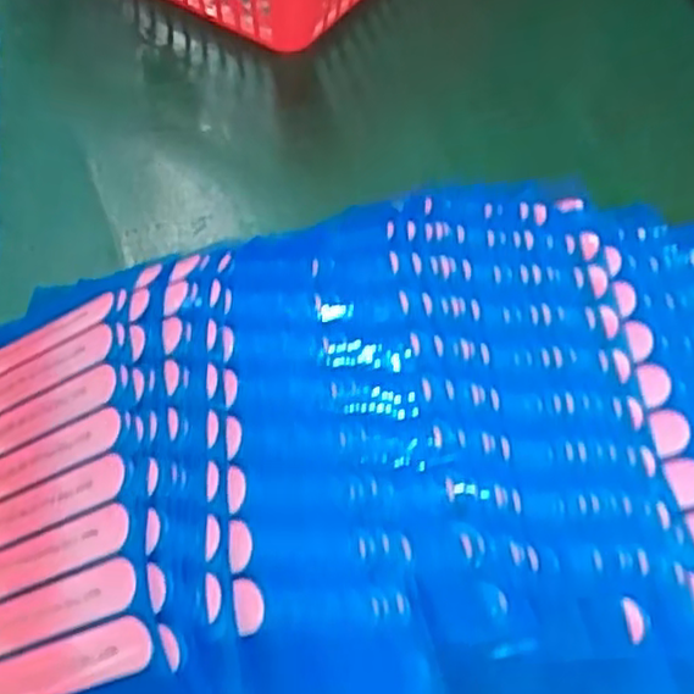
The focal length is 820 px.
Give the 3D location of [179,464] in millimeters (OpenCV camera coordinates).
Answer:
(-37, 25, 177)

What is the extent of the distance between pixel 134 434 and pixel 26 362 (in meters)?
0.04

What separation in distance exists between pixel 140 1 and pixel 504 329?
0.20m

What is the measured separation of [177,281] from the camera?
0.659 feet

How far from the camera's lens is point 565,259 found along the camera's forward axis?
0.718ft

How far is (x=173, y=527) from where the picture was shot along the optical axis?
0.17 metres

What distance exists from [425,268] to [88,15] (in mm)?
188

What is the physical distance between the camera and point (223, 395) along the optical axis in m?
0.18

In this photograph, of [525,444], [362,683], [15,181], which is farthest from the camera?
[15,181]

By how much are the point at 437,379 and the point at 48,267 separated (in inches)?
4.96

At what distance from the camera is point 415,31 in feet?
1.02

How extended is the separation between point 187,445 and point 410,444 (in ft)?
0.16

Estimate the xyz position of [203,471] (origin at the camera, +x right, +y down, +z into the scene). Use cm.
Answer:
(-3.2, 2.7, 17.7)

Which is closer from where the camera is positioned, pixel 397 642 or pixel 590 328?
pixel 397 642

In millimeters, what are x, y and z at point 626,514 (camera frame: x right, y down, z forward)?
(58, 35, 187)

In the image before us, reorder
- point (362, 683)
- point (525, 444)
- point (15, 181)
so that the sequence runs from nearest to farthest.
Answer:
point (362, 683) < point (525, 444) < point (15, 181)

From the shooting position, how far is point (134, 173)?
0.26 meters

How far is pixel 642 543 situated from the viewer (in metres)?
0.18

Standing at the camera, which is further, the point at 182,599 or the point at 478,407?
the point at 478,407

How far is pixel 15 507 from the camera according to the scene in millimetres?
185

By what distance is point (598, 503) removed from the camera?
187 mm

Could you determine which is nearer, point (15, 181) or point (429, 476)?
point (429, 476)

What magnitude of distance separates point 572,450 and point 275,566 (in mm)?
71
